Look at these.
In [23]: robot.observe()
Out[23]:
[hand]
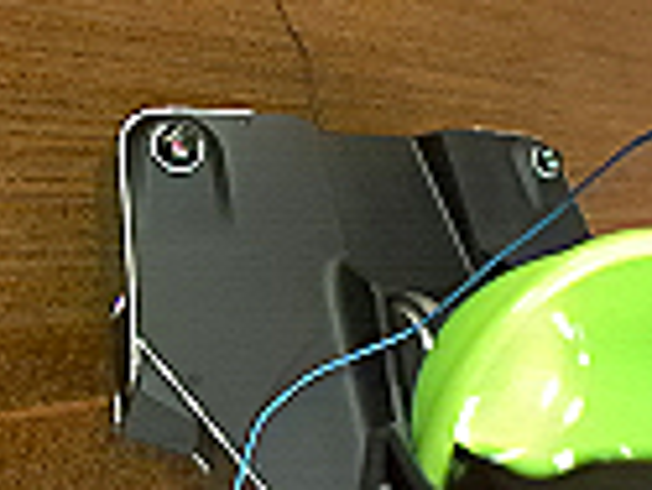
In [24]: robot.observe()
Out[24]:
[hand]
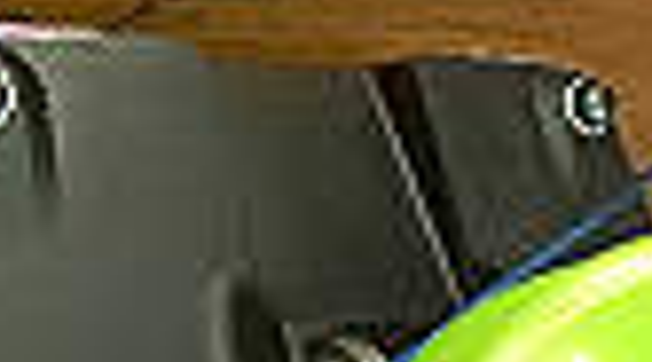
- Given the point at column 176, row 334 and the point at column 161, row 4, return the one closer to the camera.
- the point at column 176, row 334
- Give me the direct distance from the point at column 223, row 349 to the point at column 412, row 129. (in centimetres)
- 29 cm
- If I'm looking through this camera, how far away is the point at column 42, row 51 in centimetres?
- 48 cm
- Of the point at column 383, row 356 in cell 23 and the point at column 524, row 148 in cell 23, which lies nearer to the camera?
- the point at column 383, row 356 in cell 23
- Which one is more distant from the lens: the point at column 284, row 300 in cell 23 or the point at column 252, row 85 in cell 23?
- the point at column 252, row 85 in cell 23
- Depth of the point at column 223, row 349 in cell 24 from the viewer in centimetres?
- 44 cm
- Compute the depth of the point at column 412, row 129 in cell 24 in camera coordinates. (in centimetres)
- 65 cm
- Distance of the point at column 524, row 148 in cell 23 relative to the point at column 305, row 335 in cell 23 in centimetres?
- 48 cm
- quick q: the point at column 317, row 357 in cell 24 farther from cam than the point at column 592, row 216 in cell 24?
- no
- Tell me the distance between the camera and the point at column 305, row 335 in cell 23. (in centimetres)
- 47 cm
